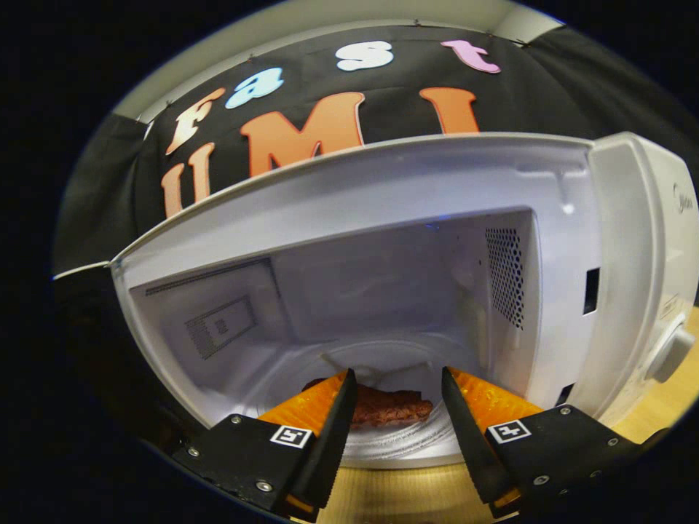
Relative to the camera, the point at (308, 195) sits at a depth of 81 millimeters.
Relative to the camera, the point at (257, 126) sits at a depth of 487 millimeters.
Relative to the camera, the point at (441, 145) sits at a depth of 65 millimeters.
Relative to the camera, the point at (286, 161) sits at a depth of 486 millimeters.
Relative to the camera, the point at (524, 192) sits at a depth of 60 millimeters.
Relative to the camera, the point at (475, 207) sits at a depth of 67 millimeters.
